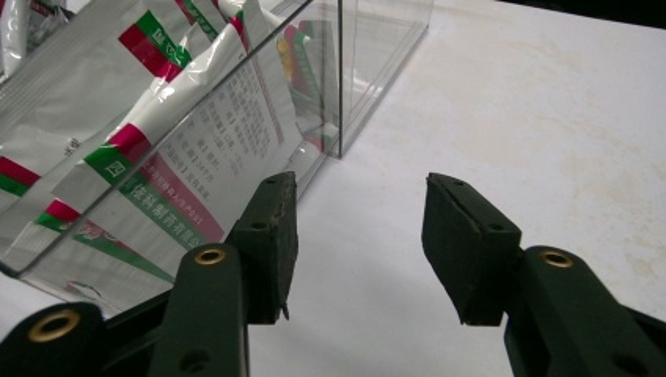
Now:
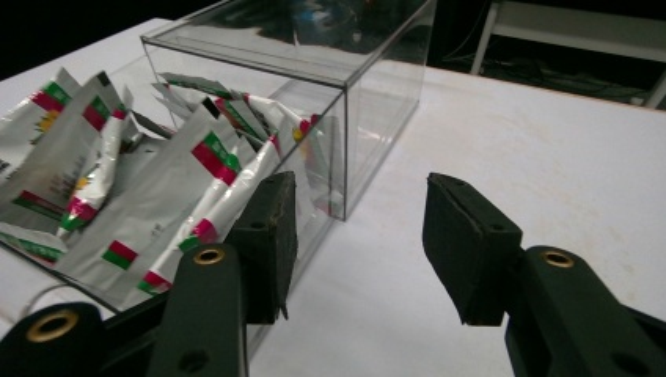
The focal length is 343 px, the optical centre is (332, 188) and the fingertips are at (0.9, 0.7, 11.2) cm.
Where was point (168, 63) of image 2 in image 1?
out of view
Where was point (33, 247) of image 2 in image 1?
out of view
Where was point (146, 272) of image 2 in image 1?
[51, 201]
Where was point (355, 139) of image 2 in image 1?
[352, 63]
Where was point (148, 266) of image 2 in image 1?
[52, 192]
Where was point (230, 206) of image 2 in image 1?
[172, 109]
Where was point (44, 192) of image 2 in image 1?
out of view
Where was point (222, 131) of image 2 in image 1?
[167, 15]
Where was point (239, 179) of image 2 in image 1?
[184, 73]
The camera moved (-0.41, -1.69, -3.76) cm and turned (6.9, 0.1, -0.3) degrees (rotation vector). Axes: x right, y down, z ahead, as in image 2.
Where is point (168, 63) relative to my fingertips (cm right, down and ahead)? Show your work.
Match in image 1: out of view, so can't triangulate
Estimated depth ≈ 23.0 cm
Right of the camera = (x − centre x) × depth ÷ focal length = (168 − 332) × 23.0 ÷ 343 = -11.0 cm
Down from the camera = (y − centre y) × depth ÷ focal length = (63 − 188) × 23.0 ÷ 343 = -8.4 cm
Offset = (right, down, depth) − fingertips = (-11.0, -8.4, 23.0) − (0.9, 0.7, 11.2) = (-11.9, -9.1, 11.8) cm
Between the fingers? no
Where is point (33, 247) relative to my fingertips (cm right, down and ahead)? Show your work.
Match in image 1: out of view, so can't triangulate
Estimated depth ≈ 13.7 cm
Right of the camera ≈ -12.1 cm
Down from the camera ≈ 2.4 cm
Offset = (right, down, depth) − fingertips = (-12.1, 2.4, 13.7) − (0.9, 0.7, 11.2) = (-13.0, 1.7, 2.5) cm
Between the fingers? no
